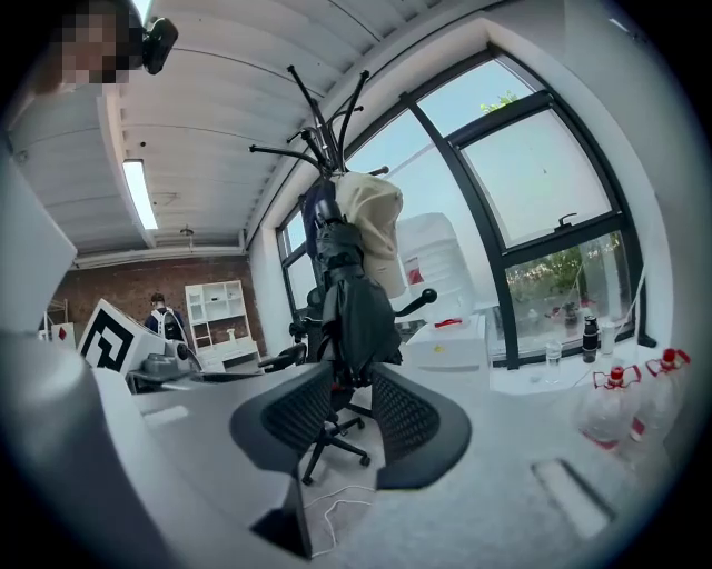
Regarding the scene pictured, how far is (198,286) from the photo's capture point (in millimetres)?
2313

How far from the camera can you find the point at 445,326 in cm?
58.3

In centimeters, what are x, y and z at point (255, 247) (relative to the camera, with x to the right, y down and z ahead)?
(-181.5, -61.0, 284.1)

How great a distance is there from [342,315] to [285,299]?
2667 millimetres

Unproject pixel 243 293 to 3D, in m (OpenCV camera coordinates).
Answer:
(-2.168, 0.276, 2.968)

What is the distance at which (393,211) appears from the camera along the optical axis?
282mm

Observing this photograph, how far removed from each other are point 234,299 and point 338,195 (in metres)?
3.288

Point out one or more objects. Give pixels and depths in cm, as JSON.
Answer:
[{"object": "umbrella", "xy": [362, 301], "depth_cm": 18.2}]

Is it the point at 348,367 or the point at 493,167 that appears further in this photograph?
the point at 493,167

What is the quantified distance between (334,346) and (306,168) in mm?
2055

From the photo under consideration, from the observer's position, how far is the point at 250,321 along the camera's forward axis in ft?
9.648

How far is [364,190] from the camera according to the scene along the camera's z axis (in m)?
0.252

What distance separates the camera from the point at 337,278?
20.7 cm

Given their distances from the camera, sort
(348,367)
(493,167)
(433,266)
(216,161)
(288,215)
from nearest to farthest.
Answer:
(348,367), (433,266), (493,167), (216,161), (288,215)

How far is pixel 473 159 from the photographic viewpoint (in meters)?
0.806

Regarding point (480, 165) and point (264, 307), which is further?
point (264, 307)

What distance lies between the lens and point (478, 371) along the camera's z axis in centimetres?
45.2

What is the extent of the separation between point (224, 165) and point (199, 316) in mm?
2373
